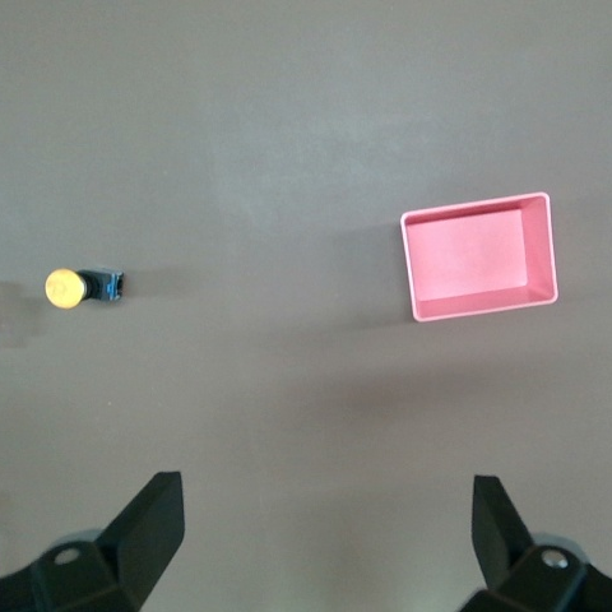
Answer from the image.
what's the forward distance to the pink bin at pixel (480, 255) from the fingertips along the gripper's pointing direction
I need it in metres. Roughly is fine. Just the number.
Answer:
0.40
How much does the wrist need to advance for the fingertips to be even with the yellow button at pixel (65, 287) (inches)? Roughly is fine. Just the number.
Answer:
13
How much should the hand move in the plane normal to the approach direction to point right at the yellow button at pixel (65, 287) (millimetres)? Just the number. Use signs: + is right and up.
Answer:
-286, 42
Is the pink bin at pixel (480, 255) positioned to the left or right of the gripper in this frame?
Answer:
right
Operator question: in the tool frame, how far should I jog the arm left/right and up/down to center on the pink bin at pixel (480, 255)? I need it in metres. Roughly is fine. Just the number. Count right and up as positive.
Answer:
0.14, 0.07
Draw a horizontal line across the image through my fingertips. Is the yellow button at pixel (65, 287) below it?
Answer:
no
